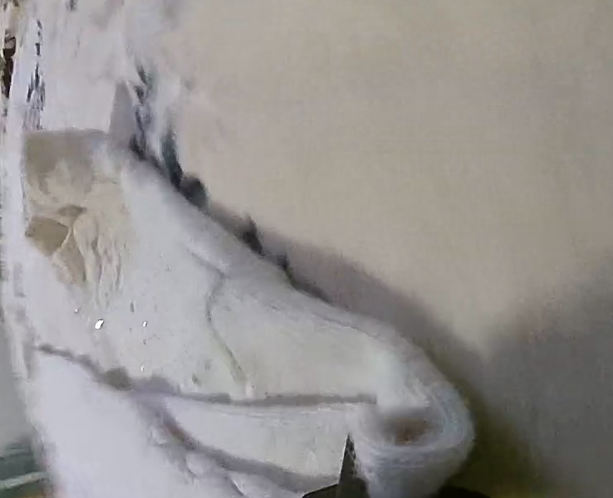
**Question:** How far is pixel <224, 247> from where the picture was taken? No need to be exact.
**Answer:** ~17cm

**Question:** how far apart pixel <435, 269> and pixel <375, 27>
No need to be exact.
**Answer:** ~6cm

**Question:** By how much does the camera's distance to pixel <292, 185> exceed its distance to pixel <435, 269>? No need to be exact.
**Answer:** ~4cm

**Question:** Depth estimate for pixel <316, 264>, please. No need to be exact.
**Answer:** ~14cm

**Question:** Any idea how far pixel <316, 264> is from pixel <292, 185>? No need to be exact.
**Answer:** ~2cm

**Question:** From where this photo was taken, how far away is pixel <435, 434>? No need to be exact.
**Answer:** ~10cm

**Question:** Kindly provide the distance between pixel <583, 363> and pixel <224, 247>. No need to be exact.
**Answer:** ~12cm

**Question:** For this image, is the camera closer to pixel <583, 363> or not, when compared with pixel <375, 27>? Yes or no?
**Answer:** yes

